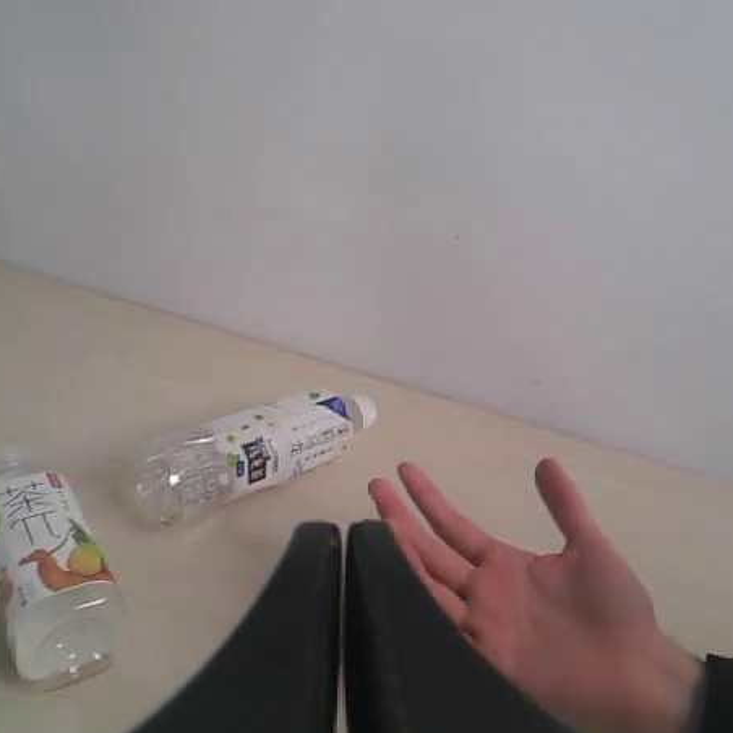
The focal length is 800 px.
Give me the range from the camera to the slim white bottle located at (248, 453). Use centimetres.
58.4 centimetres
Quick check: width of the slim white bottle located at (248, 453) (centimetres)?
6.1 centimetres
